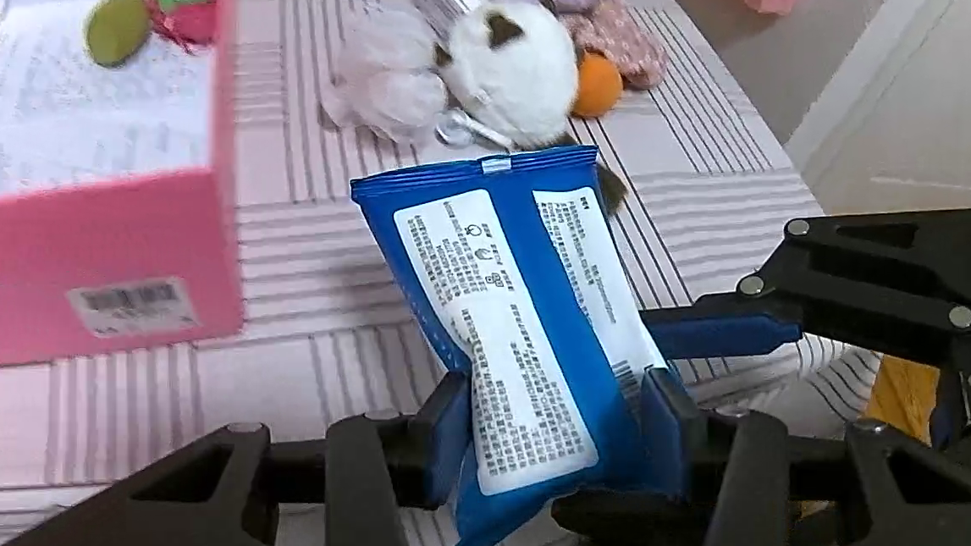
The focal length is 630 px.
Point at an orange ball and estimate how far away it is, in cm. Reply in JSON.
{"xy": [597, 84], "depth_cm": 39.0}
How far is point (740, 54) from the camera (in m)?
1.171
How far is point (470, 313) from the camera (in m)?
0.164
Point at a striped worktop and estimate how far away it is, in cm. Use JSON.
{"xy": [309, 116], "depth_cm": 34.5}
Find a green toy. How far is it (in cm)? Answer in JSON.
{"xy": [116, 29], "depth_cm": 30.7}
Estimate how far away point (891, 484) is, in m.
0.076
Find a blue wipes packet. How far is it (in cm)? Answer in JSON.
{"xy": [521, 328], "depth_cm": 16.4}
